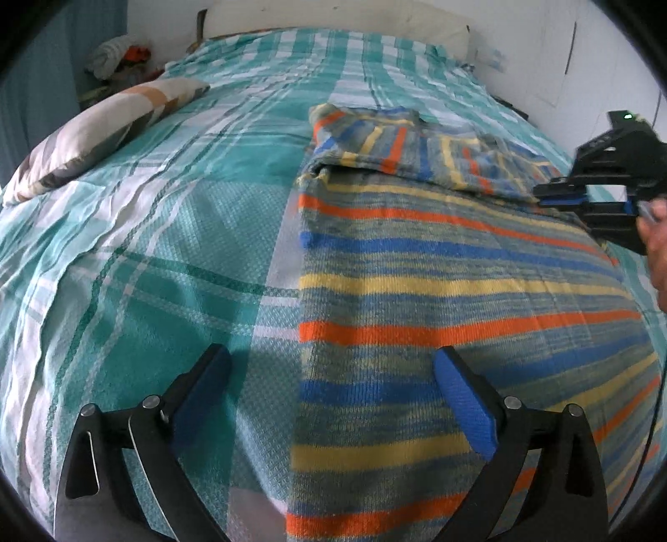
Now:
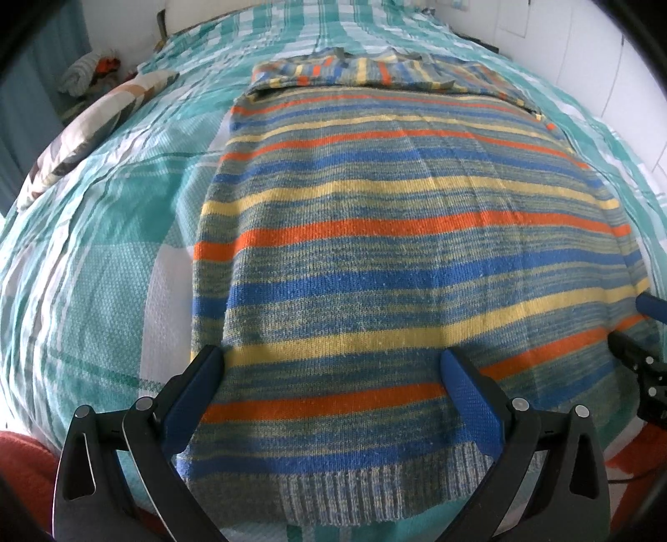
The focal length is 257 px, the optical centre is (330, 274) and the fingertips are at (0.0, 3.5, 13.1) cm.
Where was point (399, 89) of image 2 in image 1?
[503, 209]
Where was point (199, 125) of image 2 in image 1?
[247, 208]
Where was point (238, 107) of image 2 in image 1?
[311, 198]
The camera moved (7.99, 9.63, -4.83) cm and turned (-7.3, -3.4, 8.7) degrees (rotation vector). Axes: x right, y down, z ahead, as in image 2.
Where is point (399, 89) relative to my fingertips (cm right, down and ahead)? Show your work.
Same point in image 1: (503, 209)
Lens distortion: too large to triangulate
Depth ≈ 22.0 cm
Right of the camera ≈ 7.6 cm
Down from the camera ≈ -20.3 cm
From the fingertips = (right, down, depth) − fingertips = (7.6, -20.3, 22.0) − (0.0, 3.5, 13.1) = (7.6, -23.8, 8.9) cm
Would the fingertips close on that exact spot? no
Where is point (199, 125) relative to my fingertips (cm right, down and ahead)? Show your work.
Same point in image 1: (247, 208)
Lens distortion: too large to triangulate
Depth ≈ 20.6 cm
Right of the camera ≈ -13.5 cm
Down from the camera ≈ -15.3 cm
From the fingertips = (right, down, depth) − fingertips = (-13.5, -15.3, 20.6) − (0.0, 3.5, 13.1) = (-13.5, -18.8, 7.5) cm
Would the fingertips close on that exact spot? no
